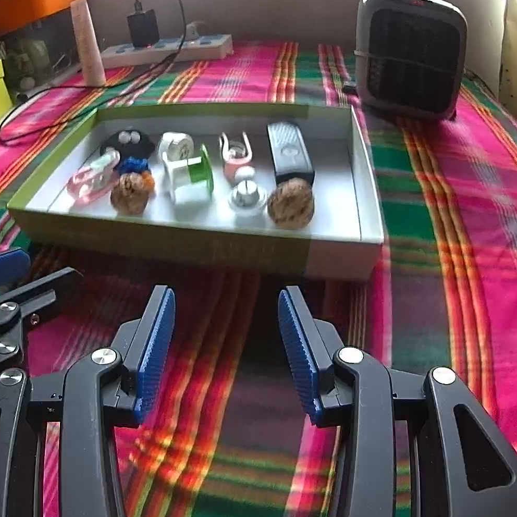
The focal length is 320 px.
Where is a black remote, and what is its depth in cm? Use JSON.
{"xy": [291, 159], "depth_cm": 21.3}
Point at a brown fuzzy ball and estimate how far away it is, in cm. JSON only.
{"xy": [291, 206], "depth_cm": 18.2}
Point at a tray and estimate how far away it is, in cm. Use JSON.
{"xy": [340, 244], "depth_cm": 14.7}
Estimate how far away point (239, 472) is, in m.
0.103
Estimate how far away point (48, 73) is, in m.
0.542
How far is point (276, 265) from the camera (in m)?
0.167
